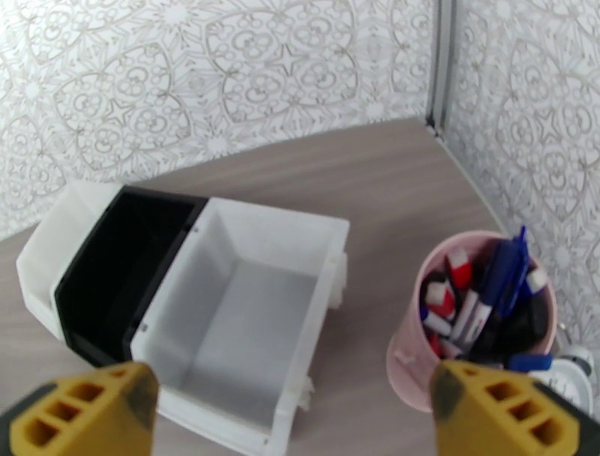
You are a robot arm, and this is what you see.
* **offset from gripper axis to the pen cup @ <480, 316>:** 0.107 m to the right, 0.033 m down
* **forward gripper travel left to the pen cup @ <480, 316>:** 0.059 m
